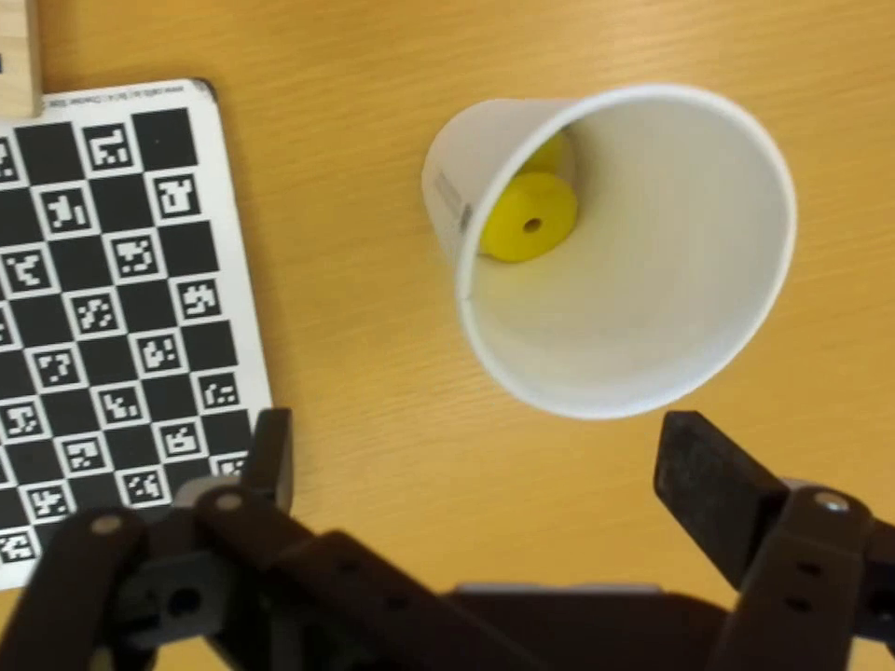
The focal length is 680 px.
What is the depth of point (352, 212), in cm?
26.7
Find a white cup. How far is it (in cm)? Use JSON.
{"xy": [604, 324], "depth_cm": 21.9}
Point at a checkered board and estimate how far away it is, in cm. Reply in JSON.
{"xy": [4, 324], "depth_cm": 25.8}
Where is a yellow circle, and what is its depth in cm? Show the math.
Position in the image: (534, 212)
Edge pixels: (510, 262), (554, 175)
Span in the image = sqrt((554 - 510)^2 + (262 - 175)^2) = 97 px
Real span ≈ 3.6 cm
Depth = focal length * real span / span in the image = 680 * 3.6 / 97 = 25.2 cm
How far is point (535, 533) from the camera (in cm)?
35.1
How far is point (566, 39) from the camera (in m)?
0.248
